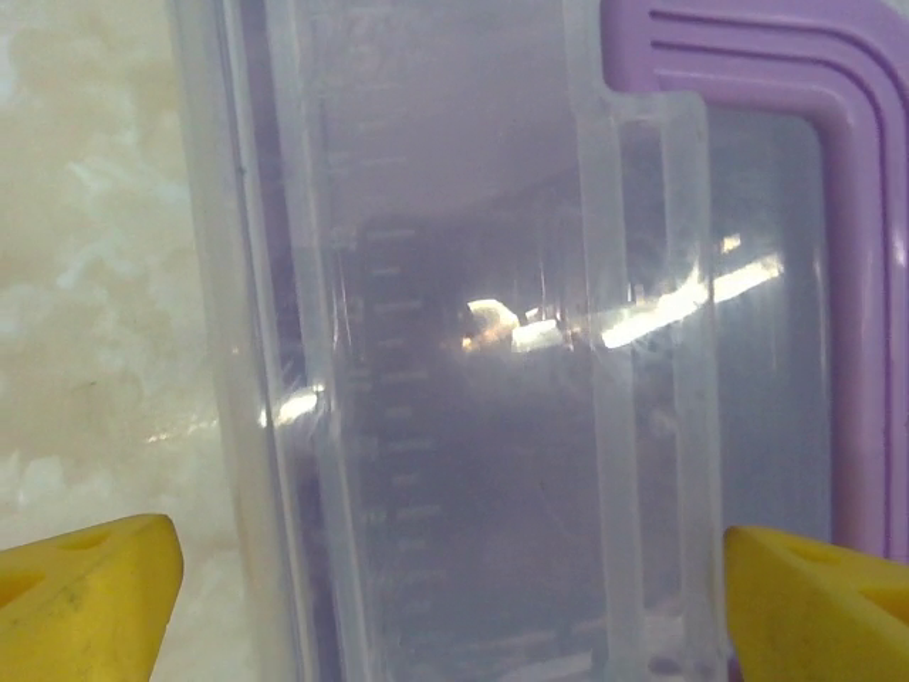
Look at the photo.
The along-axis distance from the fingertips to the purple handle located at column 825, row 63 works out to 6.6 in.
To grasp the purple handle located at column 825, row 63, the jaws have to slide right.
